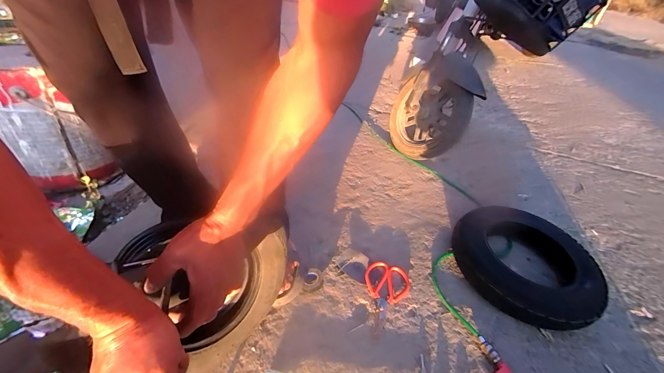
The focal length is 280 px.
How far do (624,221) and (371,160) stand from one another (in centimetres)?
87.7

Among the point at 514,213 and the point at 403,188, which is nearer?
the point at 514,213

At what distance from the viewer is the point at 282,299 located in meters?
0.61

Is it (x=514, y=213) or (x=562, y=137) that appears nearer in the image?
(x=514, y=213)

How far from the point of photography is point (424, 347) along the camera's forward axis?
574 millimetres

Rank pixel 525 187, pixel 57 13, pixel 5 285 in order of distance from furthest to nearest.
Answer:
pixel 525 187 > pixel 57 13 > pixel 5 285

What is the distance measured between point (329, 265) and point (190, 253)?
44.0 centimetres

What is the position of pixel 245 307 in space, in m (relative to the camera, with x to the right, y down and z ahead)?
(-0.168, 0.236, 0.545)

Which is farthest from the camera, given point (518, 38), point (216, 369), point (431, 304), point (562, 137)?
point (562, 137)

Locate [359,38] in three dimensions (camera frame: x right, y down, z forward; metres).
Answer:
(0.029, -0.154, 0.292)

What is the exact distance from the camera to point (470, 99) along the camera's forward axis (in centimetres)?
102.7

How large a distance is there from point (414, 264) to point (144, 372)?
63.4 centimetres

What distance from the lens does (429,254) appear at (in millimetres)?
768

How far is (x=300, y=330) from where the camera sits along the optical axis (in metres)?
0.59

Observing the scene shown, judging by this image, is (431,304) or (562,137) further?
(562,137)

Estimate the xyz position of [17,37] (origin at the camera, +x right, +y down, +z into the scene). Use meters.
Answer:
(-0.917, -0.436, 0.818)

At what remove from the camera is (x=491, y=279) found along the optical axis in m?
0.62

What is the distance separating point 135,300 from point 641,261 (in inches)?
47.19

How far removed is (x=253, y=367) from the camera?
0.52 meters

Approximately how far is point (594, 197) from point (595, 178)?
140mm

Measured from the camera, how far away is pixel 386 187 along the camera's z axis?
1.01m

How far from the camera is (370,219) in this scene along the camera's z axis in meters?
0.87

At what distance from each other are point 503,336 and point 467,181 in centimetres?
61.2
